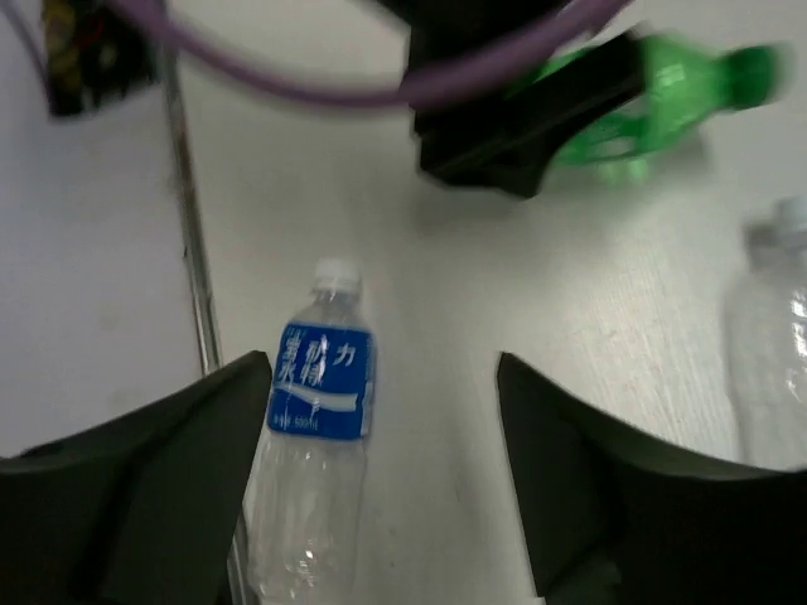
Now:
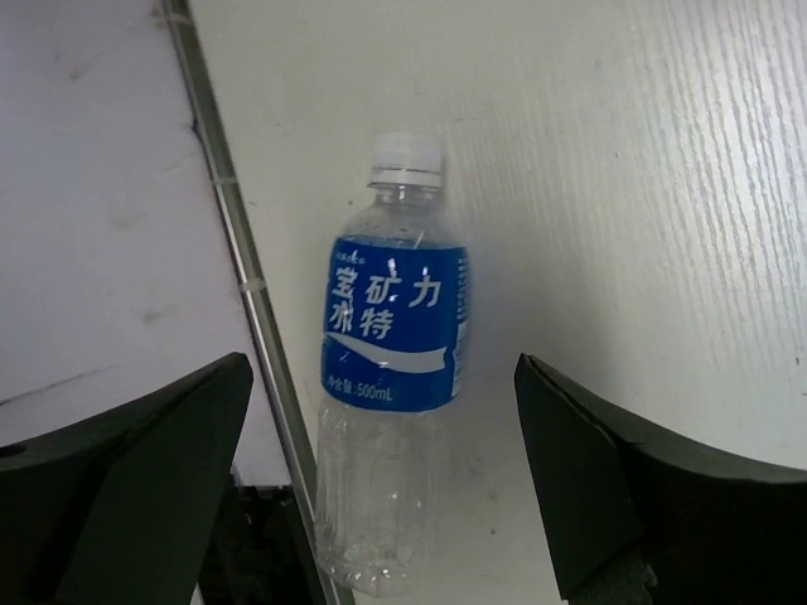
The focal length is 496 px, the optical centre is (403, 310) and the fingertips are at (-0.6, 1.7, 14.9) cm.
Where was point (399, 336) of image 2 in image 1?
[326, 383]
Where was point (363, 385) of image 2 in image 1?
[299, 419]
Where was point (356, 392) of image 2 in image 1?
[293, 425]
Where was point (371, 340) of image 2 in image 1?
[307, 386]
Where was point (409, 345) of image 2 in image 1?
[333, 389]
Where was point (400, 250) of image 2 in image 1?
[329, 329]
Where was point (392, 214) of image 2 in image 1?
[325, 310]
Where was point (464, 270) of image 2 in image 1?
[370, 348]
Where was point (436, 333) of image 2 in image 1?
[351, 384]
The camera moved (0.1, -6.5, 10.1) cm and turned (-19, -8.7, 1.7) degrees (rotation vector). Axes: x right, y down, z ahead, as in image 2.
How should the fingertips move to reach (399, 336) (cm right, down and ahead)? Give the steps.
Match in image 1: (326, 383)
Lens distortion: small
Corrected for the turn = (326, 383) rotated by (19, 8.7, -1.7) degrees = (402, 218)
Disparity in y = 218 - 336 = -118 px
Pixels from centre = 218 - 310 = -92 px
Depth = (focal length * move down - pixels from centre * move ahead) / disparity = (496 * (-6.5) - (-92) * 10.1) / (-118) = (-3224 - (-929.2)) / (-118) = -2294.8 / (-118) = 19.4 cm
Right of the camera = (x - centre x) * depth / focal length = (399 - 403) * 19.4 / 496 = -0.2 cm
Down from the camera = (y - centre y) * depth / focal length = (336 - 310) * 19.4 / 496 = 1.0 cm
Offset = (right, down, depth) - fingertips = (-0.2, 1.0, 19.4) - (-0.6, 1.7, 14.9) = (0.4, -0.7, 4.5) cm
Would the fingertips close on that exact spot? no
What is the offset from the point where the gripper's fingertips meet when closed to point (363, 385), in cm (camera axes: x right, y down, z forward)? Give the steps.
Match in image 1: (299, 419)
Lens distortion: small
Corrected for the turn = (299, 419) rotated by (19, 8.7, -1.7) degrees = (378, 254)
Disparity in y = 254 - 385 = -131 px
Pixels from centre = 254 - 310 = -56 px
Depth = (focal length * move down - pixels from centre * move ahead) / disparity = (496 * (-6.5) - (-56) * 10.1) / (-131) = (-3224 - (-565.6)) / (-131) = -2658.4 / (-131) = 20.3 cm
Right of the camera = (x - centre x) * depth / focal length = (363 - 403) * 20.3 / 496 = -1.6 cm
Down from the camera = (y - centre y) * depth / focal length = (385 - 310) * 20.3 / 496 = 3.1 cm
Offset = (right, down, depth) - fingertips = (-1.6, 3.1, 20.3) - (-0.6, 1.7, 14.9) = (-1.0, 1.4, 5.4) cm
Would the fingertips close on that exact spot? no
